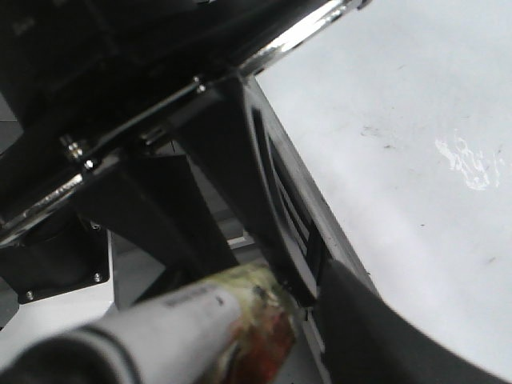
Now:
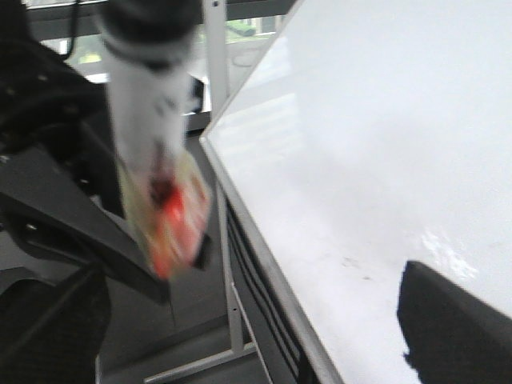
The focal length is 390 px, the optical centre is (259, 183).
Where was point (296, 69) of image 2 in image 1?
out of view
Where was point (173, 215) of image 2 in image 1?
moved
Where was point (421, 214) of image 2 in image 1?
[460, 71]
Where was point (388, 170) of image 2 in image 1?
[426, 23]
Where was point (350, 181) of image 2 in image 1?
[379, 40]
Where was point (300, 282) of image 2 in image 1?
[313, 156]
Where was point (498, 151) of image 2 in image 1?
out of view
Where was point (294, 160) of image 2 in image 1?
hidden
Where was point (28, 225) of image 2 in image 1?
moved
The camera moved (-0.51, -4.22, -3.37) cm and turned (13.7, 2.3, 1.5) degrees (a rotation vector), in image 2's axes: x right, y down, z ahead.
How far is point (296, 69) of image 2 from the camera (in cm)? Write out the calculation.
In image 1: out of view, so can't triangulate
Depth by eye: about 60.5 cm
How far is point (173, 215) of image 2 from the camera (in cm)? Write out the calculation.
In image 1: it moved, so can't triangulate
Depth by eye: about 12.0 cm
